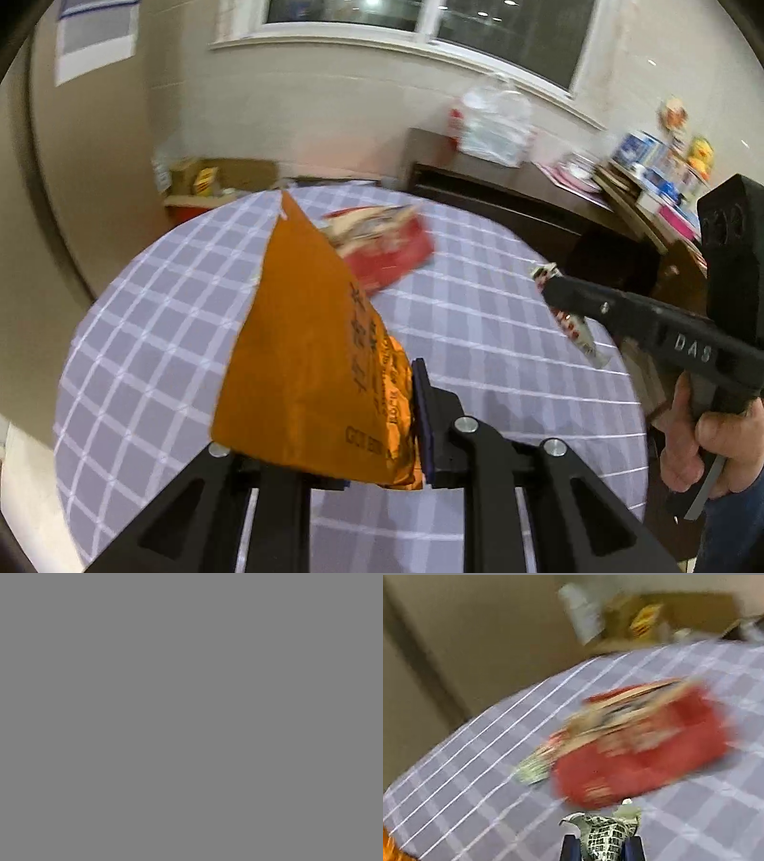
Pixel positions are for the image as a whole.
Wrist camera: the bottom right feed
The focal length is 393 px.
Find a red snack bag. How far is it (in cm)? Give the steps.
Position in the image: (646, 746)
Endpoints: (550, 769), (721, 710)
Apparent span = sqrt((721 - 550)^2 + (769 - 710)^2) = 181 px
Physical span: about 12.5 cm
Distance = focal length * physical span / apparent span = 393 * 12.5 / 181 = 27.1 cm
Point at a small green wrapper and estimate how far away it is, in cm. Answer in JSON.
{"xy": [536, 769], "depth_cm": 32.6}
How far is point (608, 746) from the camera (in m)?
0.270
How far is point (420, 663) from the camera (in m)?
0.864
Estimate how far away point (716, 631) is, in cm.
128.3
